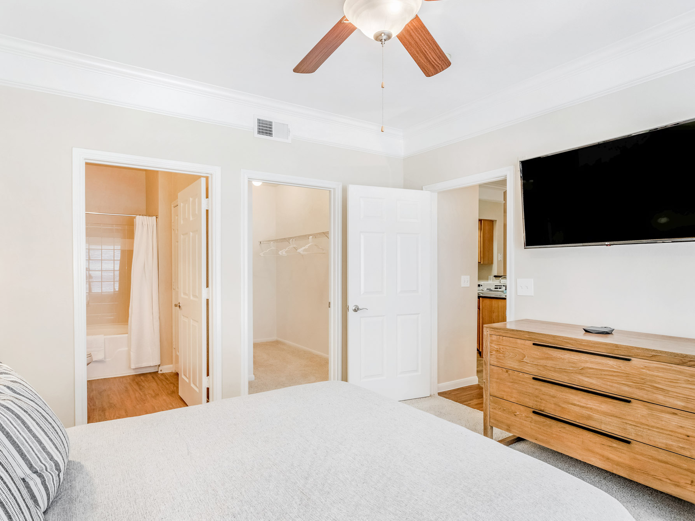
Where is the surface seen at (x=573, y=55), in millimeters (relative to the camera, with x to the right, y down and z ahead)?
(1448, -1317, 2637)

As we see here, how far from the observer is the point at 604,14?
220 cm

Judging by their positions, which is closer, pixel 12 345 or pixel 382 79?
pixel 12 345

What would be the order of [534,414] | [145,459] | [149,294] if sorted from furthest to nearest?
1. [149,294]
2. [534,414]
3. [145,459]

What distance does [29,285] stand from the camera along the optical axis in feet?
7.93

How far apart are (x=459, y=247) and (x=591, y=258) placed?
5.18 ft

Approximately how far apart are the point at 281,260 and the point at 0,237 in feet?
13.7

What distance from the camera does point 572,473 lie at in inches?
94.7

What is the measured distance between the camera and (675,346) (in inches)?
80.2

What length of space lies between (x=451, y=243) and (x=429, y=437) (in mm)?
2883

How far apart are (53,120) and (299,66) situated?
1.68 m

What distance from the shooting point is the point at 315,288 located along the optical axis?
5548 millimetres

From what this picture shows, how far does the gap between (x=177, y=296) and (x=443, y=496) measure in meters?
3.74

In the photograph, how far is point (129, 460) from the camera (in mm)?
1269

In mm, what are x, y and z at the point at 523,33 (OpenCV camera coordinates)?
(1019, -1318, 2378)

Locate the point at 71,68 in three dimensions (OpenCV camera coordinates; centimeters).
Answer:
(-177, -123, 253)

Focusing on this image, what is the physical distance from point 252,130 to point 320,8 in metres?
1.33

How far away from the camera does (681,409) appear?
74.9 inches

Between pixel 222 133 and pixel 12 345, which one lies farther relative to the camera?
pixel 222 133

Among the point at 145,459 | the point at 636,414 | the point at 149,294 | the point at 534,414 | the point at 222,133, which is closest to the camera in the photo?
the point at 145,459

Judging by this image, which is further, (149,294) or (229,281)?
(149,294)

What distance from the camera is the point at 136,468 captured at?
1217mm

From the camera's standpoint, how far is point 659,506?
82.7 inches
